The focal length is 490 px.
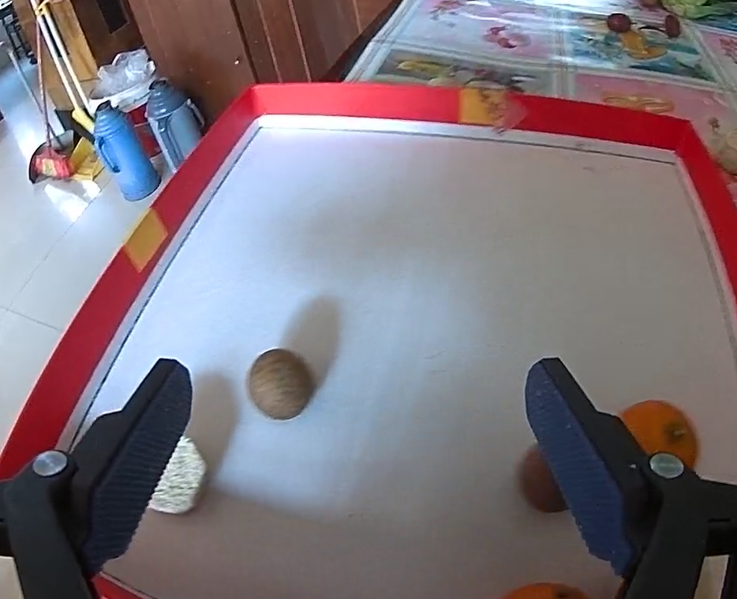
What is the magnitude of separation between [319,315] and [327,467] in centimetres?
6.1

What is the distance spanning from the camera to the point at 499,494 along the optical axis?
13.7 centimetres

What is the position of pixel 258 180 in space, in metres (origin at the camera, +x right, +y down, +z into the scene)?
(-0.057, -0.061, 0.240)

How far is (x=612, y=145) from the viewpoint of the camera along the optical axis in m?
0.233

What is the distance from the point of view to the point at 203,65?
4.514ft

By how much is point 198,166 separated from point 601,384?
20.5cm

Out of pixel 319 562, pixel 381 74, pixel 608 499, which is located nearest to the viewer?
pixel 608 499

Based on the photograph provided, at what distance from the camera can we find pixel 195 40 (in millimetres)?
1302

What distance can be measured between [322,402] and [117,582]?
0.097m

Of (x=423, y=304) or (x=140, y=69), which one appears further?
(x=140, y=69)

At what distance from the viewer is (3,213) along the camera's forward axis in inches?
65.81

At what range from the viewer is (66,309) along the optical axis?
124.8 cm

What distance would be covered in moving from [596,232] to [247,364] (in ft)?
0.521

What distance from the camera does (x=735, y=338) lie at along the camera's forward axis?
0.512 ft

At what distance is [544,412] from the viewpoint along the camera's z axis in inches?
3.97

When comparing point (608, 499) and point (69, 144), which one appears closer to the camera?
point (608, 499)

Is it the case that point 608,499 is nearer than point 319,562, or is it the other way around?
point 608,499

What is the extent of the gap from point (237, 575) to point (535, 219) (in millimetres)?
184

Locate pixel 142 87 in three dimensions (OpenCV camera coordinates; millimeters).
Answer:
(-781, -707, 1423)

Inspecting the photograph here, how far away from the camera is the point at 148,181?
4.962 feet

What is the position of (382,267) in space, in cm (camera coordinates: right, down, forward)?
(0.6, -1.3, 19.9)

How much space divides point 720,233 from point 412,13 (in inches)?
12.98

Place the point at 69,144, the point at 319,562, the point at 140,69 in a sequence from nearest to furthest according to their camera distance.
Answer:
1. the point at 319,562
2. the point at 140,69
3. the point at 69,144
